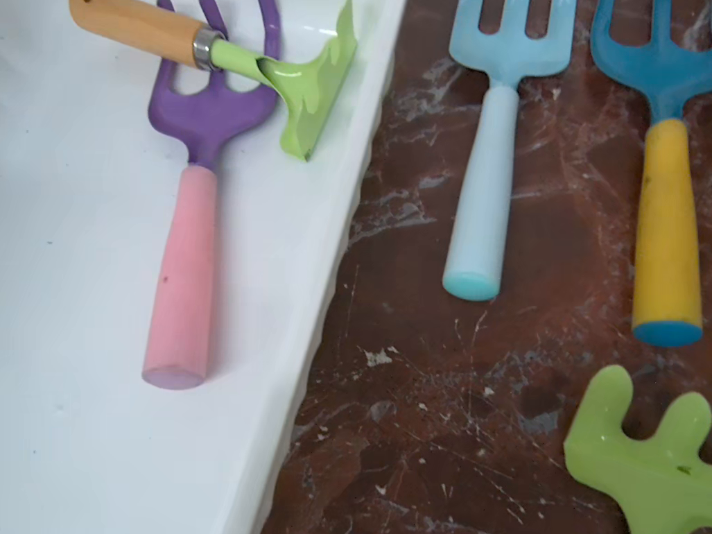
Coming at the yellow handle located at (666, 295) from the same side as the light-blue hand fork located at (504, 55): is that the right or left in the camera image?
left
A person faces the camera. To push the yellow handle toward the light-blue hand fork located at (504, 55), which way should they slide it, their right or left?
right
